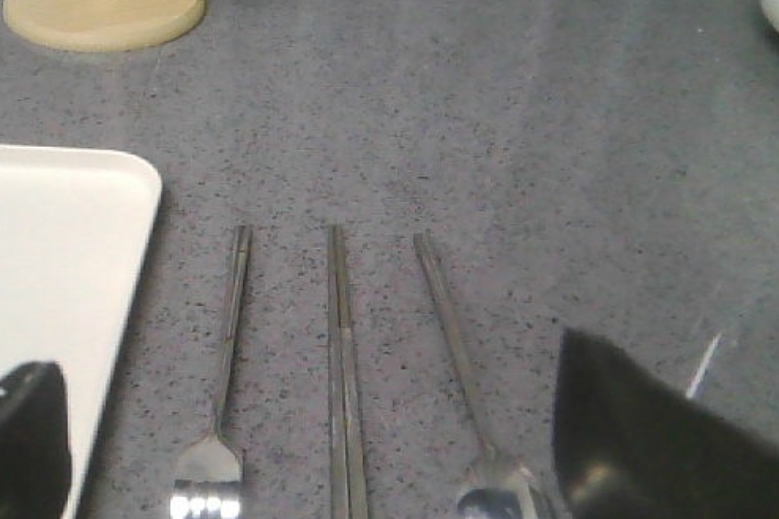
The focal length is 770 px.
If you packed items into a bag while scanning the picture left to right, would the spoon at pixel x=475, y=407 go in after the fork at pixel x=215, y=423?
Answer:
yes
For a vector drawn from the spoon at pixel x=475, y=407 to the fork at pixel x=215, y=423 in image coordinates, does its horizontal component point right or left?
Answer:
left
